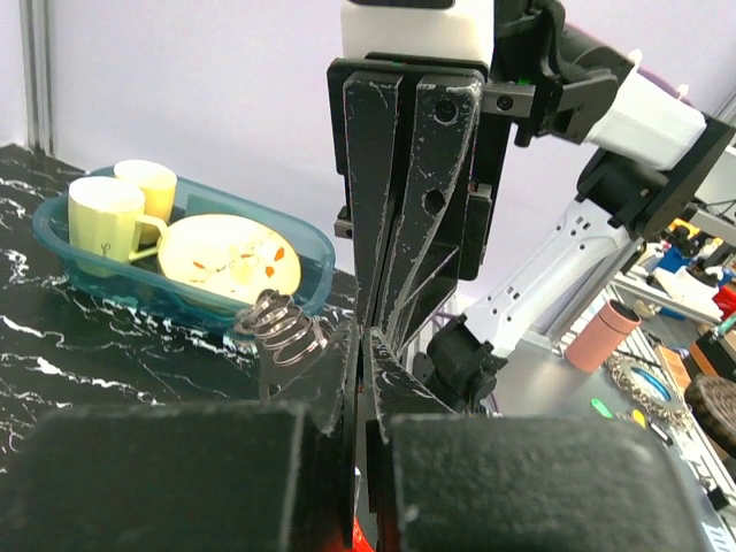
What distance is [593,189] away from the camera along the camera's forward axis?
1.553 ft

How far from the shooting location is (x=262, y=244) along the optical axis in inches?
27.61

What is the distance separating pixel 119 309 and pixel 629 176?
1.992ft

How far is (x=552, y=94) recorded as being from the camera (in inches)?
10.10

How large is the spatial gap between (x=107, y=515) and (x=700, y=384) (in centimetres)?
159.5

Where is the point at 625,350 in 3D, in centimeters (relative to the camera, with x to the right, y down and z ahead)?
(55.4, 15.2, 96.5)

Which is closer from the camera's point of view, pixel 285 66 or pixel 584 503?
pixel 584 503

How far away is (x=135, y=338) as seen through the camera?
0.536m

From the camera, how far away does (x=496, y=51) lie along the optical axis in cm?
25.3

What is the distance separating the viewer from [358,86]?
0.537 ft

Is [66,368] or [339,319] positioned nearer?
[66,368]

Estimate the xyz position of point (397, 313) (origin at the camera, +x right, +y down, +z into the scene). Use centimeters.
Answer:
(1.1, 1.3, 17.5)

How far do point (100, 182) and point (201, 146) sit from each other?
0.256m

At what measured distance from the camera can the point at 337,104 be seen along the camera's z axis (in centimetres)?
17.5

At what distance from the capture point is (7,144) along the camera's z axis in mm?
753

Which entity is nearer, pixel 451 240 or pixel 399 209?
pixel 399 209

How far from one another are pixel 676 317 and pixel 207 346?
11.995 ft
